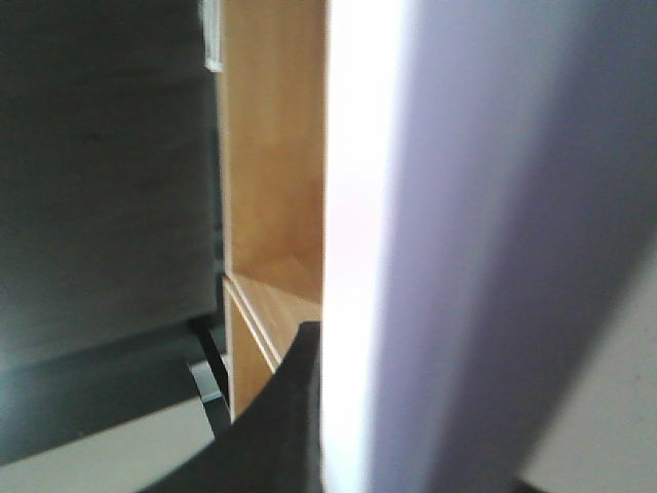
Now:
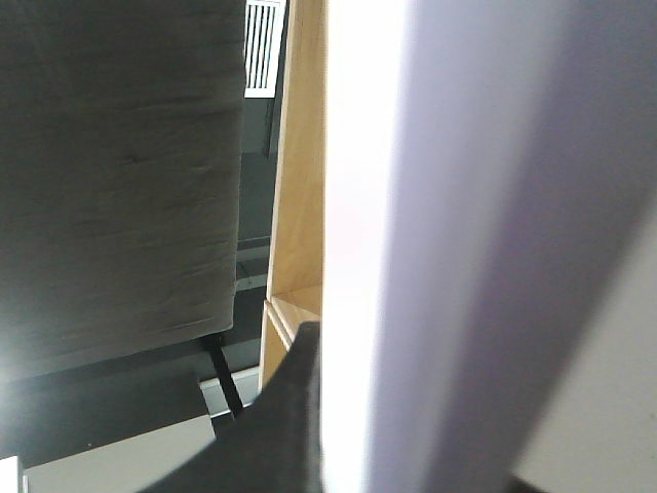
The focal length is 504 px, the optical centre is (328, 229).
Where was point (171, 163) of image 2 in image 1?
[135, 141]
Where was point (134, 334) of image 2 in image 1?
[114, 321]
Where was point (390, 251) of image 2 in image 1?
moved
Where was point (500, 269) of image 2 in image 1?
moved
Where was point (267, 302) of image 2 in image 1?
[227, 279]
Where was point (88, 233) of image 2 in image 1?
[53, 219]
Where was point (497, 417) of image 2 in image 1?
on the gripper
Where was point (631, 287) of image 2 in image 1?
hidden
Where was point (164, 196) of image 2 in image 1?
[131, 176]
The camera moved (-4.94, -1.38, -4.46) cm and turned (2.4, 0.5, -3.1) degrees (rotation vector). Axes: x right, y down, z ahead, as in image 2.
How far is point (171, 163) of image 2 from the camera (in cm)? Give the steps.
In image 1: (135, 141)
Lens distortion: small
Corrected for the turn = (135, 141) rotated by (-2.4, -0.5, 3.1) degrees = (136, 152)
Disparity in x = 136 - 171 = -35 px
Pixels from centre = 136 - 328 = -192 px
Depth = (focal length * move right - pixels from centre * move ahead) / disparity = (504 * (-4.94) - (-192) * (-4.46)) / (-35) = (-2489.76 - 856.32) / (-35) = -3346.08 / (-35) = 95.6 cm
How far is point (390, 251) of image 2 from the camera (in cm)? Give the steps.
In image 1: it moved, so can't triangulate
Estimated depth: about 5.7 cm
